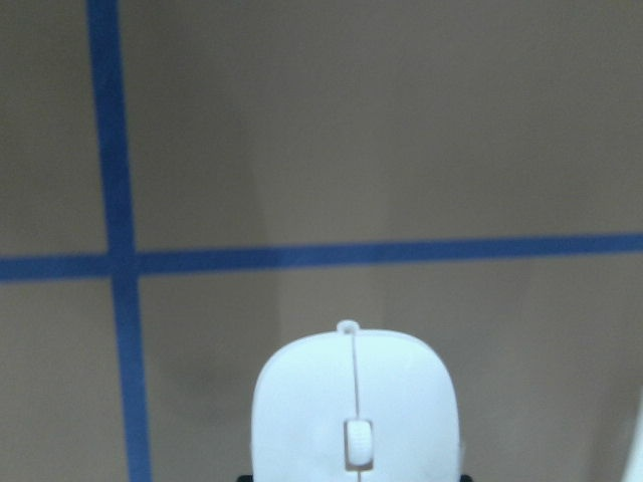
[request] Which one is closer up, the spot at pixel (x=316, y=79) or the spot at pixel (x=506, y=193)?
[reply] the spot at pixel (x=316, y=79)
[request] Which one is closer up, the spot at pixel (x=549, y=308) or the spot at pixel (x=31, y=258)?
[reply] the spot at pixel (x=31, y=258)
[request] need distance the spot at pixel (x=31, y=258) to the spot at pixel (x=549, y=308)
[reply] ~23.4 centimeters
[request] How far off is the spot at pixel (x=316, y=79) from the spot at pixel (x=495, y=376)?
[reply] ~17.1 centimeters
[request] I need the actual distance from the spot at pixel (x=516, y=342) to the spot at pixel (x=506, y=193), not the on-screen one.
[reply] ~7.9 centimeters
